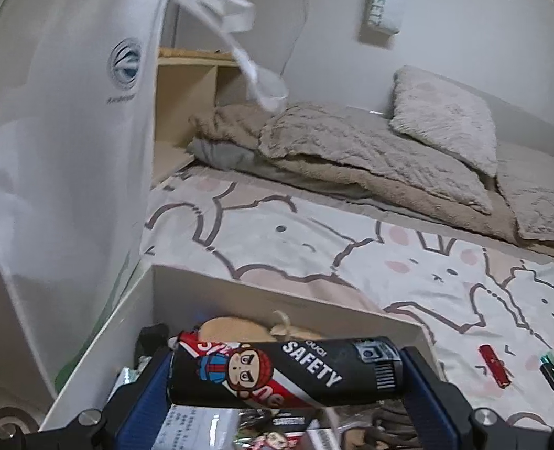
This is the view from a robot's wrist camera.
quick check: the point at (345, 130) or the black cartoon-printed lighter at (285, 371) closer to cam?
black cartoon-printed lighter at (285, 371)
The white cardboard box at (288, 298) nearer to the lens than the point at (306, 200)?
Yes.
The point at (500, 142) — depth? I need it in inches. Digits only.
38.2
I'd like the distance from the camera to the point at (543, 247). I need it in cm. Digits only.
73.6
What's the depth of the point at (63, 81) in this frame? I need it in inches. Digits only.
6.5
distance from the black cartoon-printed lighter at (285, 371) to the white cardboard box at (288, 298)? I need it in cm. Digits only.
17.9
